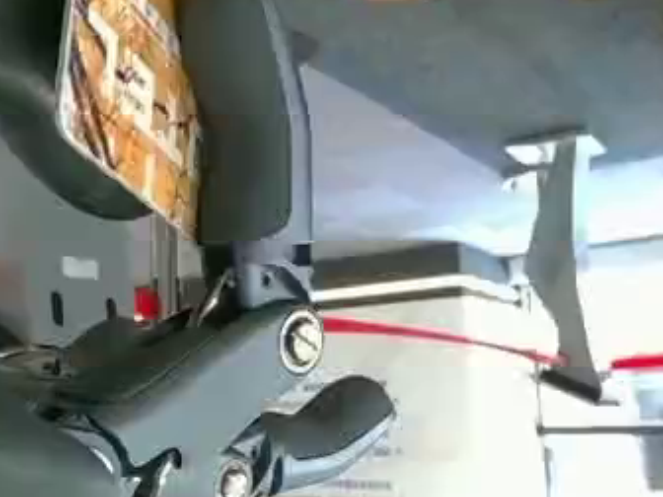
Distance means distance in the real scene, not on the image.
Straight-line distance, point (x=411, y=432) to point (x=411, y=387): 0.31 meters.
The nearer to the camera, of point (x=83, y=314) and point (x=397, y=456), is point (x=83, y=314).
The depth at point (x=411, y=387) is 6.28 meters.
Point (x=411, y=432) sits 6.22 meters from the camera.
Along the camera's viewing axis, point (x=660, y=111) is 3.83 meters out.
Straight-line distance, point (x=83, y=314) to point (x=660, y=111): 3.23 meters.
